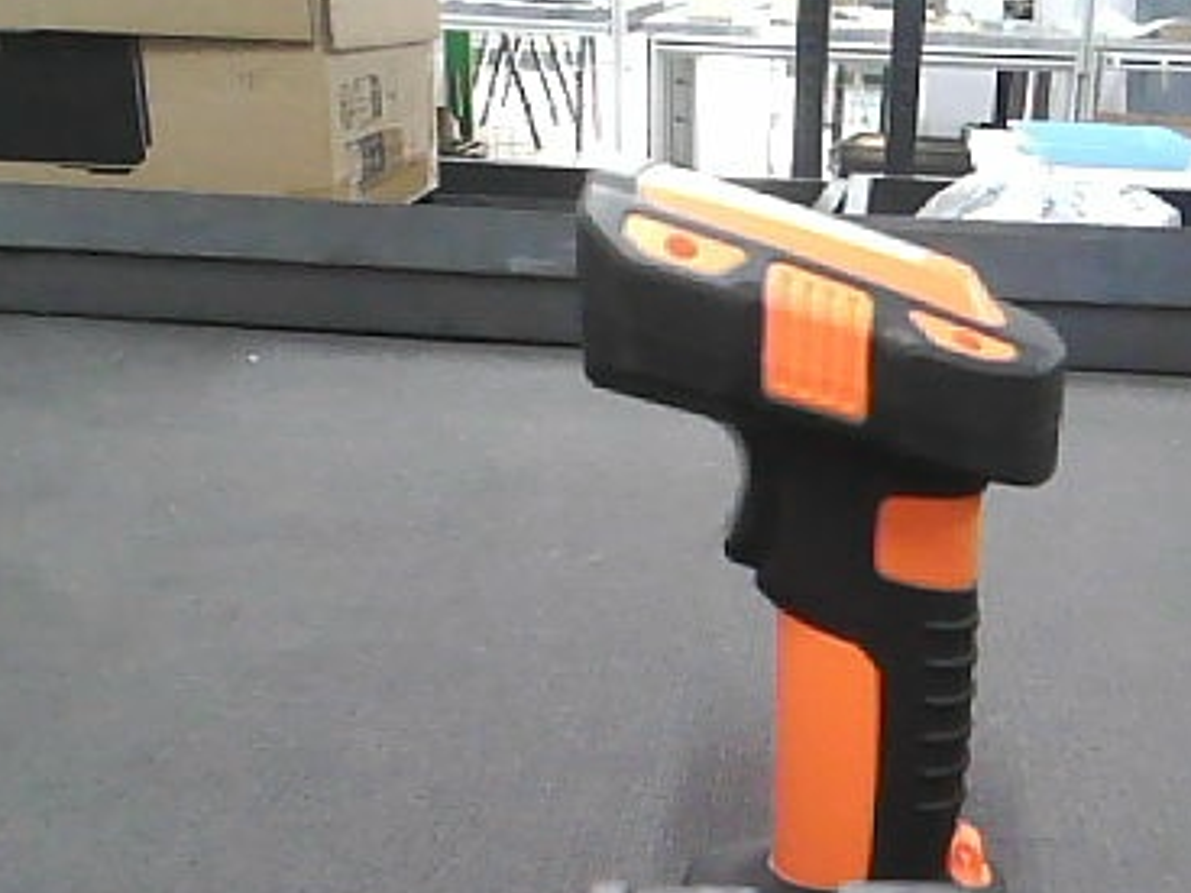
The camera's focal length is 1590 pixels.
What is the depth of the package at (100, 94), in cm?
92.6
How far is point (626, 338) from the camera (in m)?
0.300
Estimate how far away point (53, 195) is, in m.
0.943
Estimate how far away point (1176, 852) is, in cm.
44.2
